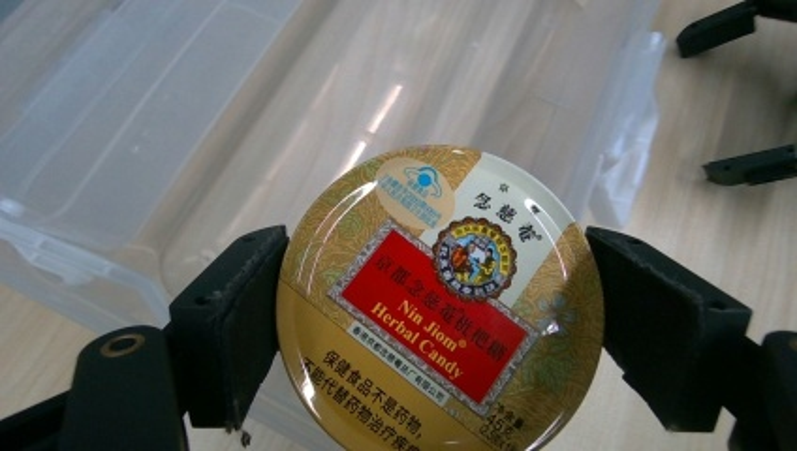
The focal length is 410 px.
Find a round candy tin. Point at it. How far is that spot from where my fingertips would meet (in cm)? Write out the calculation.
Where the fingertips would meet: at (433, 252), depth ≈ 11.4 cm
Round candy tin: at (440, 303), depth ≈ 8.2 cm
Ahead = object depth - fingertip depth = 8.2 - 11.4 = -3.2 cm
Right of the fingertips ≈ -0.1 cm
Down from the fingertips ≈ 0.8 cm
Total distance = √(ahead² + right² + down²) = √((-3.2)² + (-0.1)² + 0.8²) = 3.3 cm
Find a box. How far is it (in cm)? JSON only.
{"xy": [192, 109], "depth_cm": 26.5}
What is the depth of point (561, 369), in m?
0.08
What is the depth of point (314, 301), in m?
0.08
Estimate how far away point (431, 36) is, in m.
0.29
